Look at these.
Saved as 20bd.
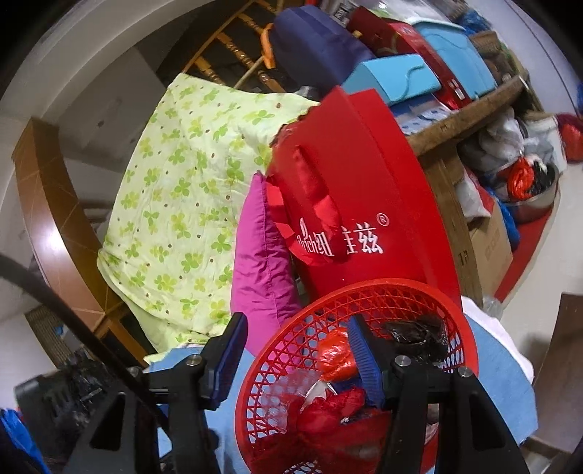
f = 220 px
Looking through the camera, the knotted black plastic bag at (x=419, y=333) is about 16.8 centimeters away.
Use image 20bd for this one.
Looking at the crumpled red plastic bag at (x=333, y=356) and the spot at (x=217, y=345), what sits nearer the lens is the spot at (x=217, y=345).
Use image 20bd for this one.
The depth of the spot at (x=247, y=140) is 62.4 centimeters.
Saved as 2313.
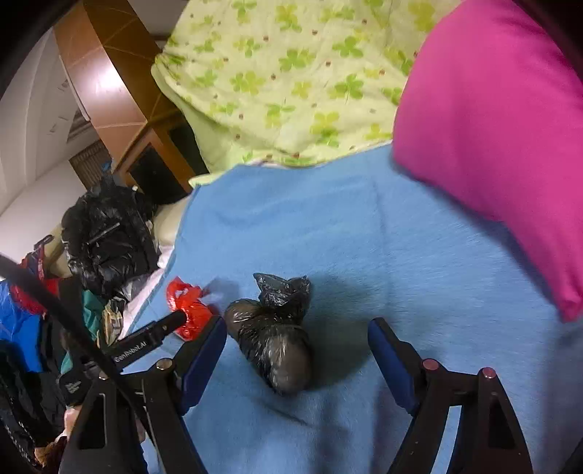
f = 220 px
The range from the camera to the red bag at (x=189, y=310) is 25.1 centimeters.
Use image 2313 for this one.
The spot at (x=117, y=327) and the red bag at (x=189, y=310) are 41.6 centimeters apart.
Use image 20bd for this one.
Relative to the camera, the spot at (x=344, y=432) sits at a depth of 13.6 centimeters.
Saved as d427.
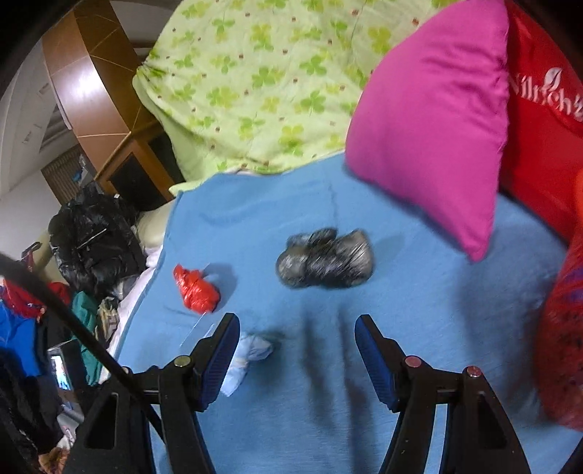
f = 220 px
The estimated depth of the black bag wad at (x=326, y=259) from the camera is 23.4 centimeters.
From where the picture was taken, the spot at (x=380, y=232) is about 28.8 centimeters away.
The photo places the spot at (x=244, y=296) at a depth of 32.9 centimeters.
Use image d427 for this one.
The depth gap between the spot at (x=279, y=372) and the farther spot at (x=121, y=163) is 53.2 centimeters.
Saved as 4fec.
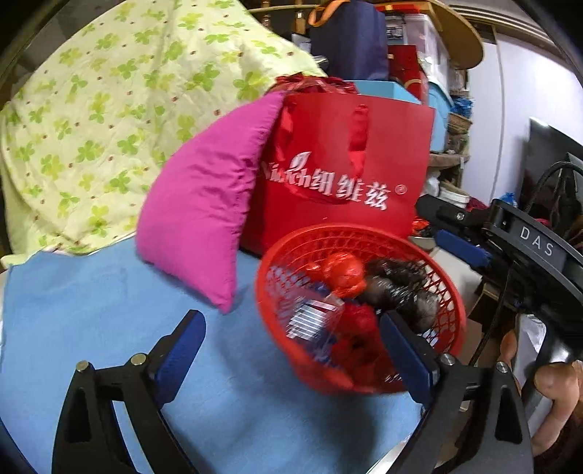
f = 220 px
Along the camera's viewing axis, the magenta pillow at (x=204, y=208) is 32.4 centimeters out.
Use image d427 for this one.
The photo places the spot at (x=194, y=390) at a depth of 6.5 centimeters.
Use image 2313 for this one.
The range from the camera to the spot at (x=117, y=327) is 44.0 centimeters.
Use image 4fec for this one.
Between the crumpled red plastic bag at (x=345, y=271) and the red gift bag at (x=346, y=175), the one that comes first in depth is the crumpled red plastic bag.
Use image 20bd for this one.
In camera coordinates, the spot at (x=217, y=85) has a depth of 82.5 centimeters.
